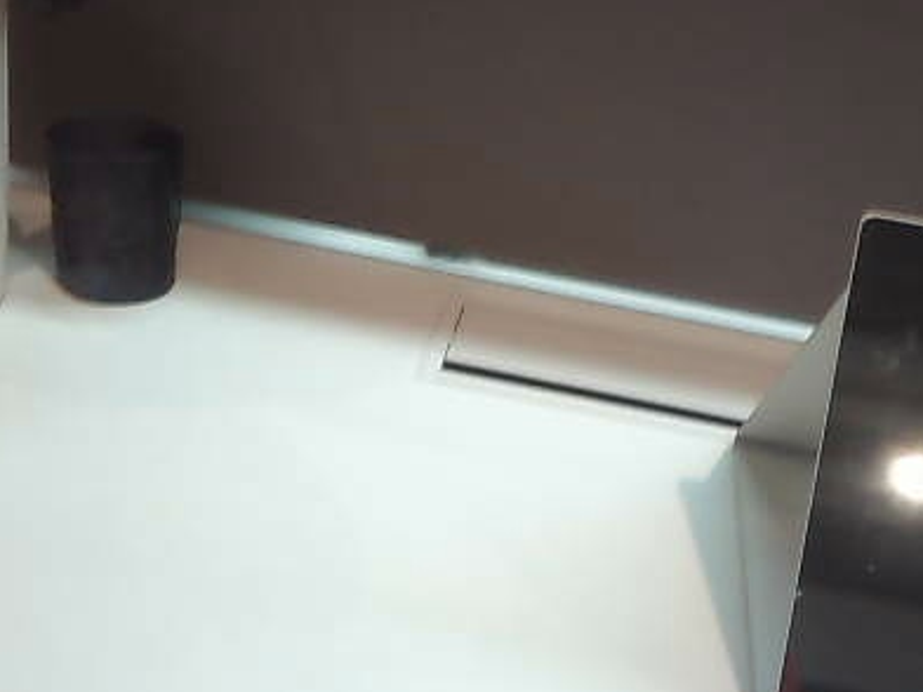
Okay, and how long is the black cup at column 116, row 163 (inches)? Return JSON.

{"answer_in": 4.5}

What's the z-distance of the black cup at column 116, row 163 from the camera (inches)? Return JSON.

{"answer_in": 24.4}

